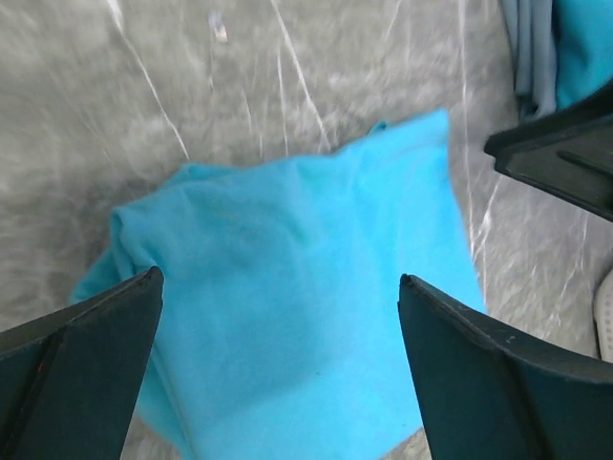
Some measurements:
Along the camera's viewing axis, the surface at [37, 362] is 7.7 cm out.
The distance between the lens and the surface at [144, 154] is 21.3 cm.
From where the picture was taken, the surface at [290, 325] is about 24.4 cm away.
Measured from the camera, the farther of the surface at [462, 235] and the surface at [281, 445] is the surface at [462, 235].
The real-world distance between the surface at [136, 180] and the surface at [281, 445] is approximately 17.0 cm.
